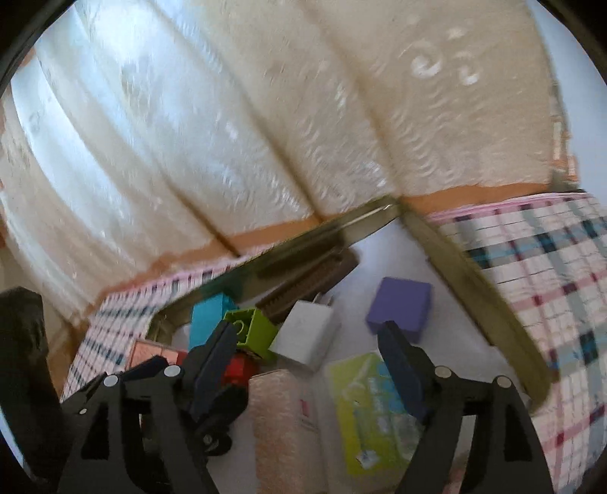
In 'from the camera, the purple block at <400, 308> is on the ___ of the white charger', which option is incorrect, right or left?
Left
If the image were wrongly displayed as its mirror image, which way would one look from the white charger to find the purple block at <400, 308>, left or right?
Left
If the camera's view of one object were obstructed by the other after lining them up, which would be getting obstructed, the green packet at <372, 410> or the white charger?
The white charger
